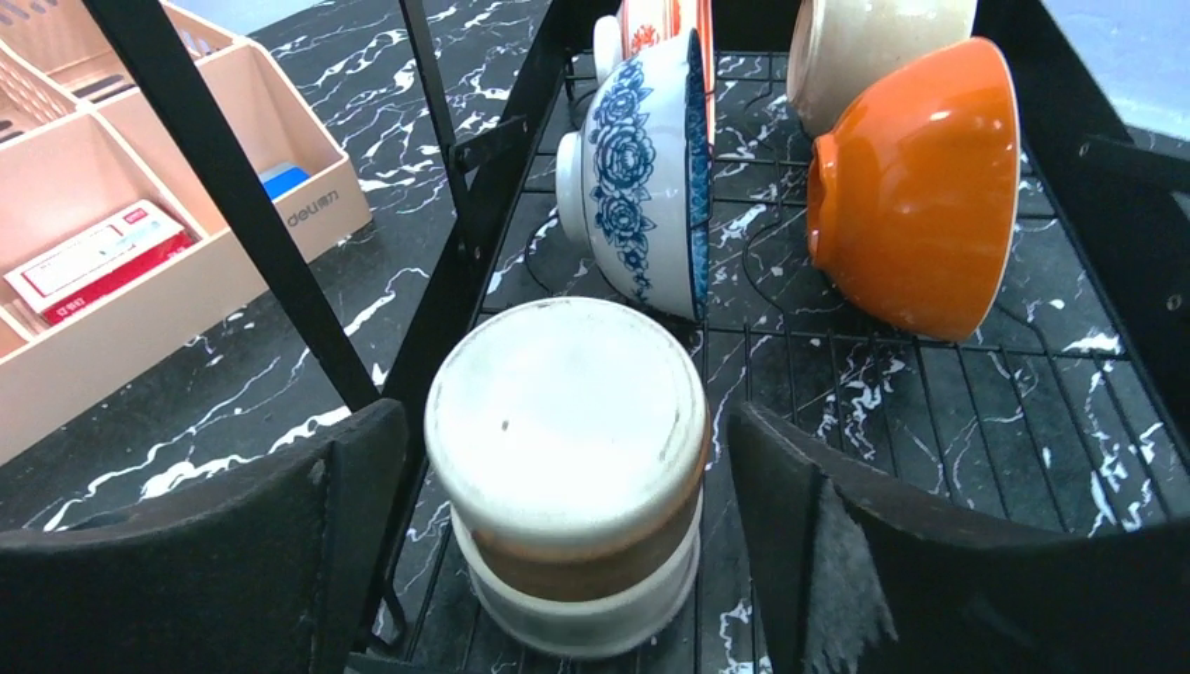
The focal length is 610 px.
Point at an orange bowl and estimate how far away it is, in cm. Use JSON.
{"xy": [915, 167], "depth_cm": 20.8}
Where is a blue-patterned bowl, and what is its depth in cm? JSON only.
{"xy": [633, 162], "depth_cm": 21.1}
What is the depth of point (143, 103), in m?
0.29
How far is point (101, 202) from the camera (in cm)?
29.8
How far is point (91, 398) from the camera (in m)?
0.28
